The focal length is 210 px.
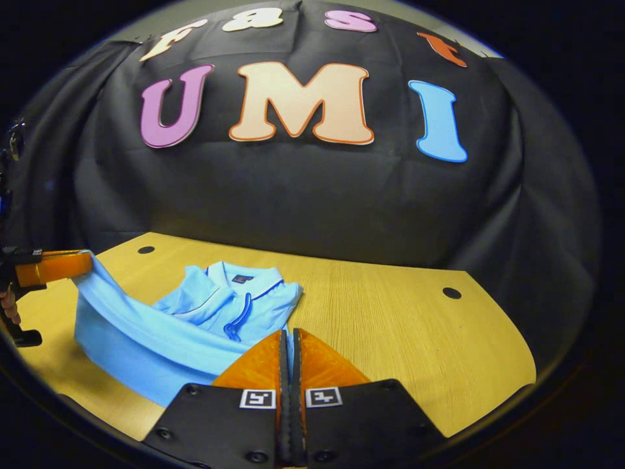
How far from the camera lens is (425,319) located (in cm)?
31.8

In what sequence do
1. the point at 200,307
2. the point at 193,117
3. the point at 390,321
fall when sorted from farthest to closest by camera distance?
the point at 193,117
the point at 390,321
the point at 200,307

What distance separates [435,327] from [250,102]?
69.2 centimetres

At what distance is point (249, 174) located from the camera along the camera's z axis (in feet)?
1.58

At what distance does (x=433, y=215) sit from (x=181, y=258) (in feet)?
2.22

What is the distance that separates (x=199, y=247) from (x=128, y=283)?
25.3 cm

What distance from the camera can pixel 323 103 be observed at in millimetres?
422

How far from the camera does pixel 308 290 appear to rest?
15.49 inches

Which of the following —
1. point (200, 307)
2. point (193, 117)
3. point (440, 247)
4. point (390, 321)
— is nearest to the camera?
point (200, 307)

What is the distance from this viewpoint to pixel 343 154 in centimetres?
46.2

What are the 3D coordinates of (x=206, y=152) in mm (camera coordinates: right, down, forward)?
(-273, -248, 456)

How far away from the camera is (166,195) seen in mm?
493

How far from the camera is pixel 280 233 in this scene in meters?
0.54

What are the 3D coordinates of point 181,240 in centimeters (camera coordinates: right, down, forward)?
(-40.0, 1.9, 54.7)

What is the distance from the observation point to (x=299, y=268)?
1.610ft

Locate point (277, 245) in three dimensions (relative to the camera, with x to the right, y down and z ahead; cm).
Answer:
(-9.5, 3.3, 55.2)

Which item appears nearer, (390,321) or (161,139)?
(390,321)

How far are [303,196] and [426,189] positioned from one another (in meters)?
0.33

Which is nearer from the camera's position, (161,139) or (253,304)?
(253,304)

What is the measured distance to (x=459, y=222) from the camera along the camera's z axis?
50.2cm

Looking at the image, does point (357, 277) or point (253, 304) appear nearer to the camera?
point (253, 304)

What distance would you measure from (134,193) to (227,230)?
0.37 metres

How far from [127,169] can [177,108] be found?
278mm
